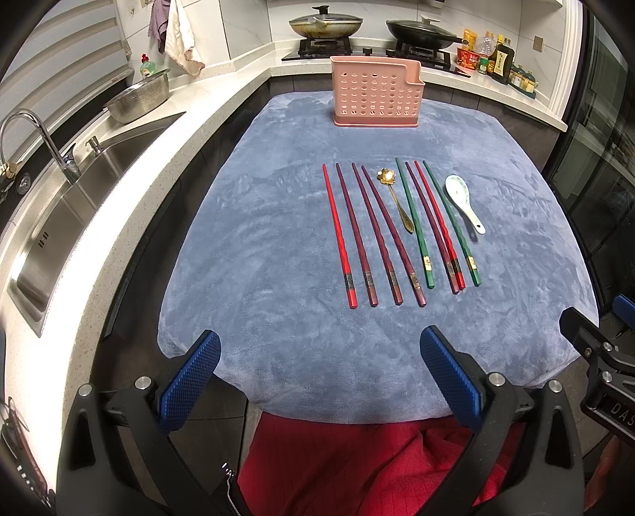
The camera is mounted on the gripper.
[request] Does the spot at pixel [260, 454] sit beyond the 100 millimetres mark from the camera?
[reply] yes
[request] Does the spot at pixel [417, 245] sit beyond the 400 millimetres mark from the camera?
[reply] no
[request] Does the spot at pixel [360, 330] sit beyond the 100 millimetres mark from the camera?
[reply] yes
